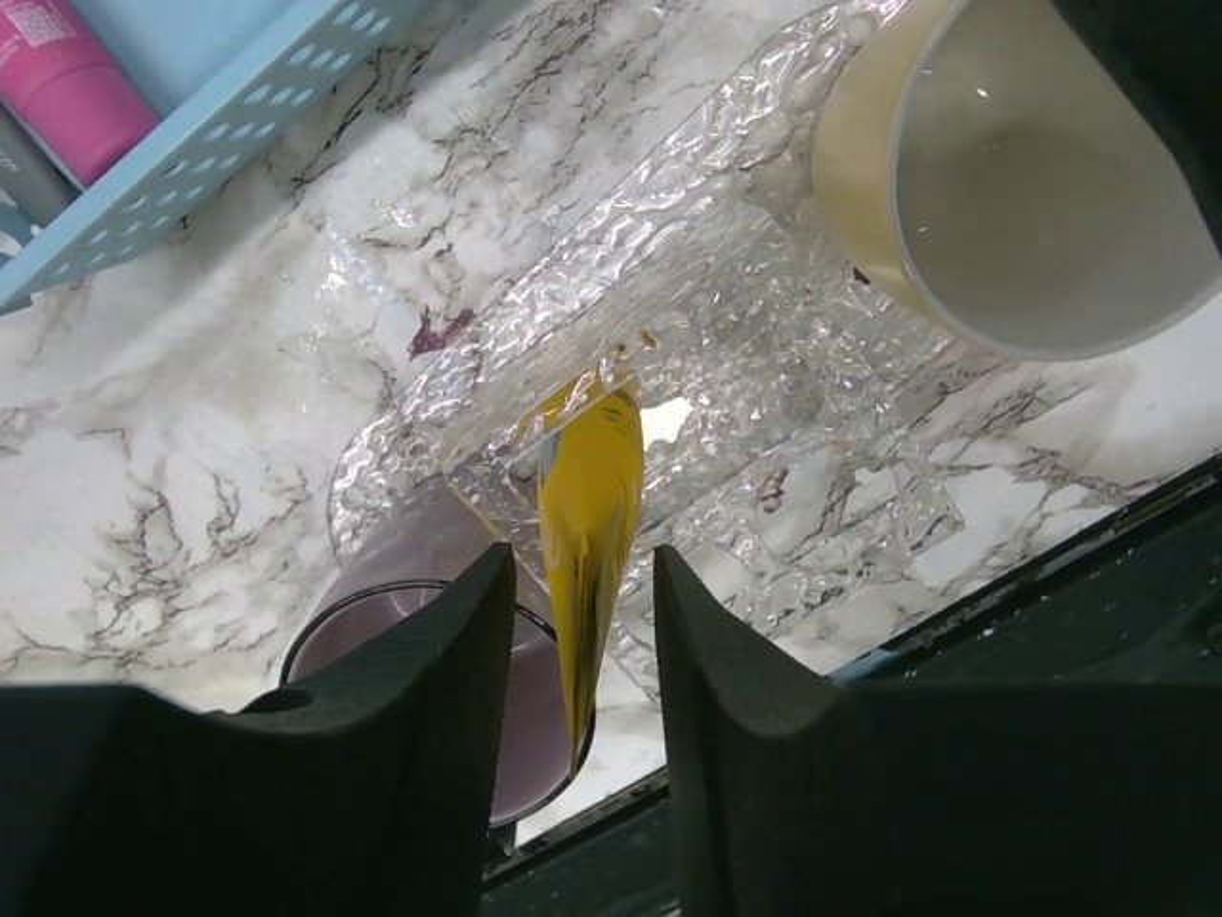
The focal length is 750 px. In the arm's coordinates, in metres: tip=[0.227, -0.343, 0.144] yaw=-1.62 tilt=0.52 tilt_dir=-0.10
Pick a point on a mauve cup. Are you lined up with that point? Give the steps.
Mauve cup: at (430, 539)
Going straight down, the gripper lands at: (583, 562)
Offset right in the image: about -0.046 m
Offset up in the image: about -0.025 m (as if seen from straight overhead; perspective puts the point's pixel above the landing spot)
Image right, in the arm's axes = (cos(yaw), sin(yaw)) = (cos(-1.62), sin(-1.62)) = (-0.049, -0.999)
Image up, in the arm's axes = (-sin(yaw), cos(yaw)) = (0.999, -0.049)
Move = offset right * image right + offset up * image up = -0.046 * (-0.049, -0.999) + (-0.025) * (0.999, -0.049) = (-0.023, 0.047) m
Goal = tip + move = (0.227, -0.343) + (-0.023, 0.047) = (0.204, -0.296) m
Length of the move = sqrt((-0.023)^2 + 0.047^2) = 0.052 m
Lined up (within 0.02 m)? 0.052 >= 0.02, so no
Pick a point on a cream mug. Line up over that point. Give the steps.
Cream mug: at (995, 182)
Going straight down, the gripper lands at: (583, 562)
Offset right in the image: about 0.126 m
Offset up in the image: about 0.072 m
Image right, in the arm's axes = (cos(yaw), sin(yaw)) = (cos(-1.62), sin(-1.62)) = (-0.049, -0.999)
Image up, in the arm's axes = (-sin(yaw), cos(yaw)) = (0.999, -0.049)
Move = offset right * image right + offset up * image up = 0.126 * (-0.049, -0.999) + 0.072 * (0.999, -0.049) = (0.066, -0.129) m
Goal = tip + move = (0.227, -0.343) + (0.066, -0.129) = (0.293, -0.472) m
Length of the move = sqrt(0.066^2 + (-0.129)^2) = 0.145 m
Lined up before the move (within 0.02 m)? 0.145 >= 0.02, so no
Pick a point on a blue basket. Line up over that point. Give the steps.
Blue basket: at (231, 71)
Going straight down, the gripper lands at: (583, 562)
Offset right in the image: about -0.072 m
Offset up in the image: about 0.094 m
Image right, in the arm's axes = (cos(yaw), sin(yaw)) = (cos(-1.62), sin(-1.62)) = (-0.049, -0.999)
Image up, in the arm's axes = (-sin(yaw), cos(yaw)) = (0.999, -0.049)
Move = offset right * image right + offset up * image up = -0.072 * (-0.049, -0.999) + 0.094 * (0.999, -0.049) = (0.097, 0.067) m
Goal = tip + move = (0.227, -0.343) + (0.097, 0.067) = (0.324, -0.276) m
Length of the move = sqrt(0.097^2 + 0.067^2) = 0.118 m
Lined up before the move (within 0.02 m)? 0.118 >= 0.02, so no
